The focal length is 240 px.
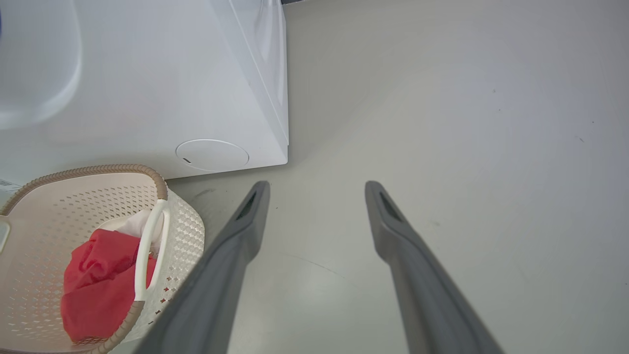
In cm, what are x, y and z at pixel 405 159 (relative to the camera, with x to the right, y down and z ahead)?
(17.1, -2.6, 44.6)

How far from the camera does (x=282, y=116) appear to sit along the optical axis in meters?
0.449

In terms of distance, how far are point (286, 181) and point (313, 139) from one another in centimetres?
10.4

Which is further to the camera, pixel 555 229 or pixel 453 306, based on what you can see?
pixel 555 229

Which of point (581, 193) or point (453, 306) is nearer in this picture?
point (453, 306)

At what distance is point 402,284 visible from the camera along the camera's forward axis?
0.241 feet

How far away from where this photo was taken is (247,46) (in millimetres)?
286

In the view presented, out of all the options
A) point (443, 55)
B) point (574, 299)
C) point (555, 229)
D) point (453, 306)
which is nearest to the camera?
point (453, 306)

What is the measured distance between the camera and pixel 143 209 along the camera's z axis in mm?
450

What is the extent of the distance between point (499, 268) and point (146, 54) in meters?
0.517

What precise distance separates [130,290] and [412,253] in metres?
0.407

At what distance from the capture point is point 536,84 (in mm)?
471

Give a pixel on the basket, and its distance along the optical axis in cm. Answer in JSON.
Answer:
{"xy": [49, 211], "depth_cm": 39.0}

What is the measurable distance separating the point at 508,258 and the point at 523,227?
57 millimetres

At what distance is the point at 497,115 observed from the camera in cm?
45.5

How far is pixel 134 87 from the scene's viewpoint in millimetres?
259

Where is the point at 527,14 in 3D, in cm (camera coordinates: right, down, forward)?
(52.3, -38.6, 56.0)

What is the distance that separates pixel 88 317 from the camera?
0.932ft
